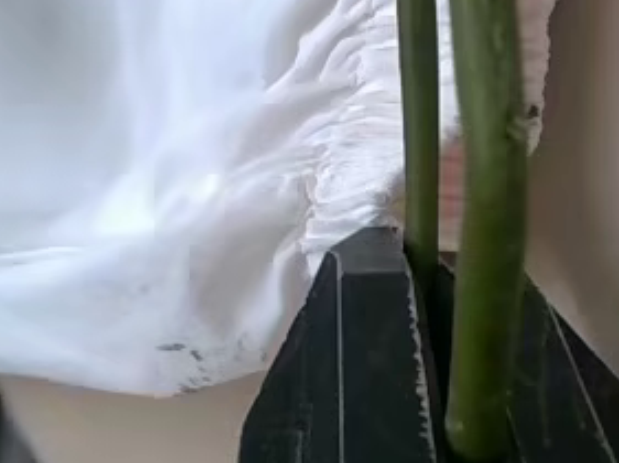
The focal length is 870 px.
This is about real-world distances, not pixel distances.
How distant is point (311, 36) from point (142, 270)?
46 mm

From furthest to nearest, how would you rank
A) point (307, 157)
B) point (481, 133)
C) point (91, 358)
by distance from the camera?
point (91, 358) > point (307, 157) > point (481, 133)

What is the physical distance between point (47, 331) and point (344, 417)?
0.13 metres

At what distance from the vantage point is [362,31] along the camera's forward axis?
119 millimetres

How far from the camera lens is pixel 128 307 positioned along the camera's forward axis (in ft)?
0.48

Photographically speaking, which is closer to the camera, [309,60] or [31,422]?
[309,60]

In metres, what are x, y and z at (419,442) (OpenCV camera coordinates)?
(0.008, 0.014, 0.060)

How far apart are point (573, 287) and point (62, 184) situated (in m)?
0.12

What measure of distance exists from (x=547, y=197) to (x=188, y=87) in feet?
0.22

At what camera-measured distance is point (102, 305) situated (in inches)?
6.24

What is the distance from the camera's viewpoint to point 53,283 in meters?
0.17

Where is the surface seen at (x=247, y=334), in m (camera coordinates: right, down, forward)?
(-0.009, 0.014, 0.124)

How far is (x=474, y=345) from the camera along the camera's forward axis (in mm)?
62

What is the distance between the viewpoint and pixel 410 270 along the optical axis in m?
0.08

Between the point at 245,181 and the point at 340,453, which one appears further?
the point at 245,181

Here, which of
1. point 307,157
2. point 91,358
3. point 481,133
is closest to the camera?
point 481,133

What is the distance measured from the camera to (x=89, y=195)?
18.4 cm

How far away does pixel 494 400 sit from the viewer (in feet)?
0.20

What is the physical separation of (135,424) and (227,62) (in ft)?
0.29

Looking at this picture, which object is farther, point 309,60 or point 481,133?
point 309,60

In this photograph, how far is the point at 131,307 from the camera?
0.15 m

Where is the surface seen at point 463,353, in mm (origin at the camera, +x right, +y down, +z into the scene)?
(11, 9, 62)
